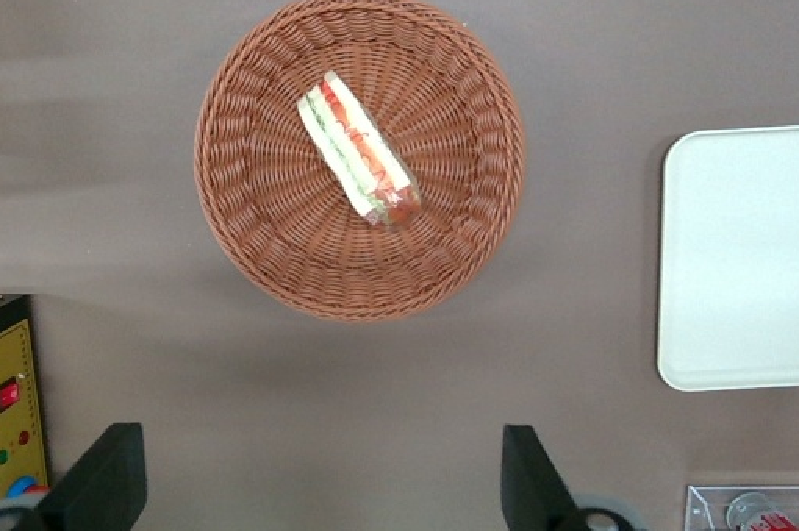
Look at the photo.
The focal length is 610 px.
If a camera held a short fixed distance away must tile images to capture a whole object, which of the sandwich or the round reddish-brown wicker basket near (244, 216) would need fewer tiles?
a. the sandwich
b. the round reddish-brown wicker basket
a
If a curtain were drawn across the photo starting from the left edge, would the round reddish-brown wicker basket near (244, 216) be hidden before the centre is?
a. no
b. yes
b
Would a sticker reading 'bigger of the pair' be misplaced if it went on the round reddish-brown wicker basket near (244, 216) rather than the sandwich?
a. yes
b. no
b
